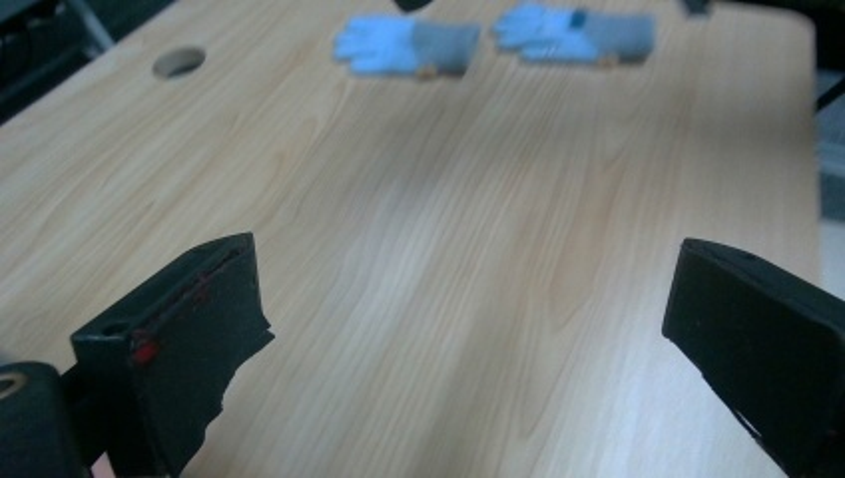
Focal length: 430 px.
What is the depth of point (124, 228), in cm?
29.3
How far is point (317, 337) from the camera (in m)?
0.24
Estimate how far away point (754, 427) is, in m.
0.07
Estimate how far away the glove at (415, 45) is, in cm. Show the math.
Physical size: about 12.7 cm
Edges: (335, 45), (475, 45)
Apparent size = 475 - 335 = 140 px
Depth = focal length * physical size / apparent size = 430 * 12.7 / 140 = 39.0 cm
